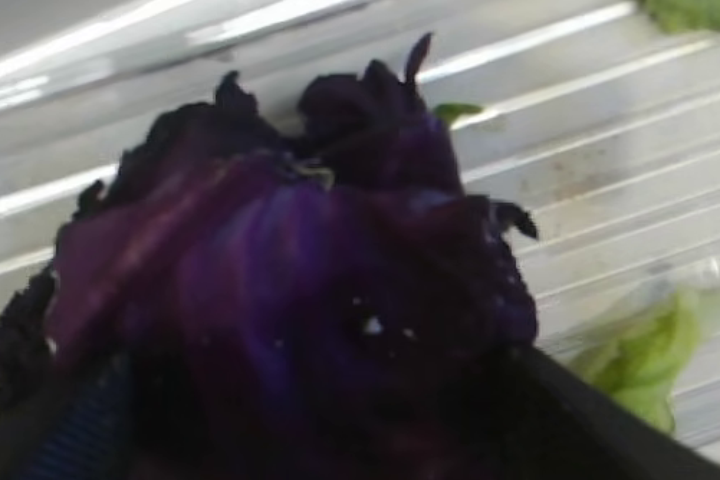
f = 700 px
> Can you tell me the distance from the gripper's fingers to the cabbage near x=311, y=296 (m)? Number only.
0.024
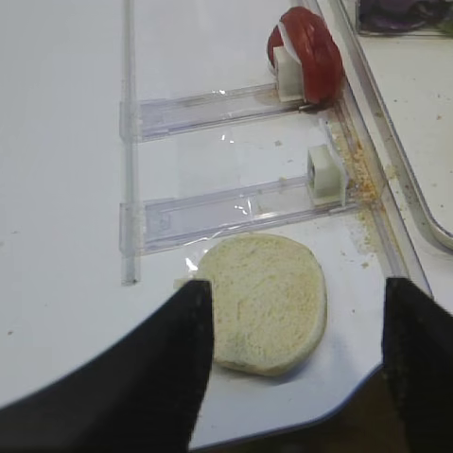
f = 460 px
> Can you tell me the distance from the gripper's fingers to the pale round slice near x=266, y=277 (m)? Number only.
0.164
